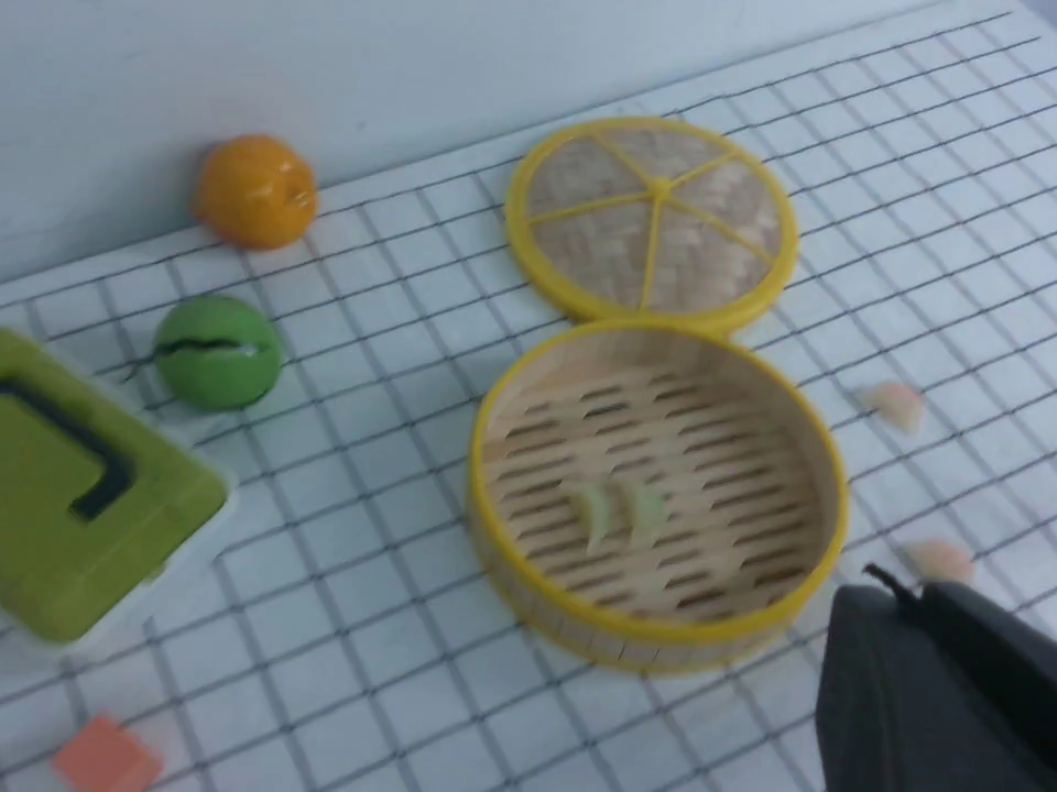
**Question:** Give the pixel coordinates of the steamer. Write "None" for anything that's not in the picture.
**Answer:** (650, 637)

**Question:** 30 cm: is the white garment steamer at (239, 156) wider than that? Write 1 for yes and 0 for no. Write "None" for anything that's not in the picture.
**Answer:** None

